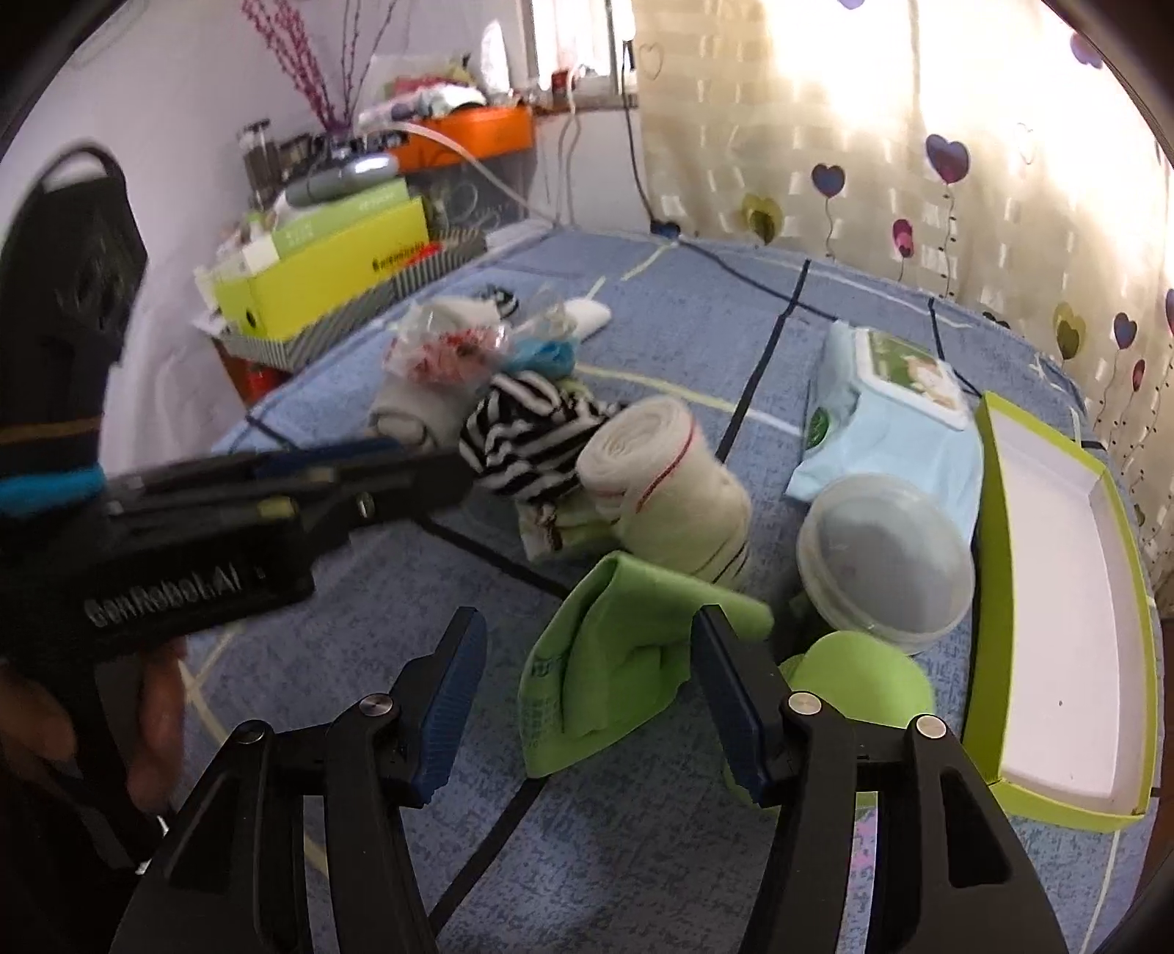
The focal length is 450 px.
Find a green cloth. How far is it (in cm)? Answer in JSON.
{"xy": [609, 664], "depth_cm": 12.3}
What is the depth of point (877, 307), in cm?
38.2
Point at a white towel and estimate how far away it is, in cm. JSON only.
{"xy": [650, 472], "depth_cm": 13.5}
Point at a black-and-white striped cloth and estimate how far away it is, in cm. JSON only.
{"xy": [523, 439], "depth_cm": 17.9}
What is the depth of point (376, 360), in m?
0.336
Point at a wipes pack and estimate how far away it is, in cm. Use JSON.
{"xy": [886, 409], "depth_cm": 16.5}
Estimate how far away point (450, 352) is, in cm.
22.5
